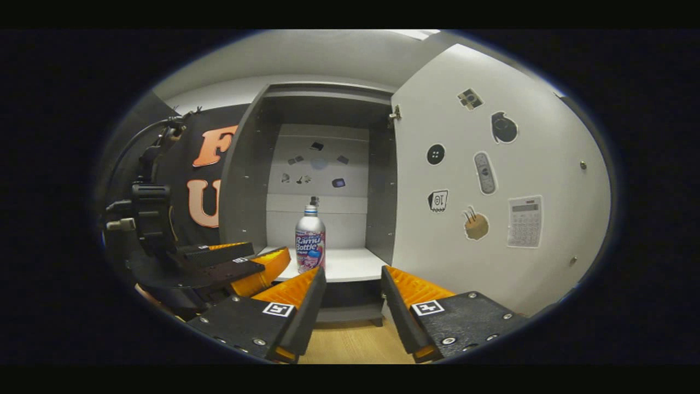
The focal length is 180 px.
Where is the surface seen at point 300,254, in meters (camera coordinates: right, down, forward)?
(-0.114, 0.137, 0.366)

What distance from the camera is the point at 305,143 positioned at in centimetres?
63.9

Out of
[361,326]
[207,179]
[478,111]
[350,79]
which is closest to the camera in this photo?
[478,111]

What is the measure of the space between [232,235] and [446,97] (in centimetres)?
51.1

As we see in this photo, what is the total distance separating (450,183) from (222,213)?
15.99 inches

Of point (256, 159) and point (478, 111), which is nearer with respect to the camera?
point (478, 111)

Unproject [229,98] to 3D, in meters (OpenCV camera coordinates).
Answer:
(-0.949, -0.912, 0.870)

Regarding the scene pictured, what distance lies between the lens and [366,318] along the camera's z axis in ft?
1.498

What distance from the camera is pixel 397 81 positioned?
1677 mm

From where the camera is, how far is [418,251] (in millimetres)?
280

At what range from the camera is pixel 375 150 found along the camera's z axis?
59.4 centimetres

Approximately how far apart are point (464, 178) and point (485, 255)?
11.0cm

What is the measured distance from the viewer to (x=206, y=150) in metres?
0.679

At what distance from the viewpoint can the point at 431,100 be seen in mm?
233

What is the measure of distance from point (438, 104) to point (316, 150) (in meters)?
0.513

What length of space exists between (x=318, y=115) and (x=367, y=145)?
0.251 meters

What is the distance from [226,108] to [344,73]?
147.0 cm

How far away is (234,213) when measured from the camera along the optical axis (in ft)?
1.080

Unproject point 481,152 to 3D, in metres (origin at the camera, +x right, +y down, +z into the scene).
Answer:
(0.152, -0.064, 0.152)

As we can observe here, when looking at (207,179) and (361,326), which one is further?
(207,179)

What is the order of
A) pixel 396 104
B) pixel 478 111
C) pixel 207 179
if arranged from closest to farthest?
pixel 478 111 < pixel 396 104 < pixel 207 179

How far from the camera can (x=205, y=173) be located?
67.3cm

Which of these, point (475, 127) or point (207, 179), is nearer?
point (475, 127)
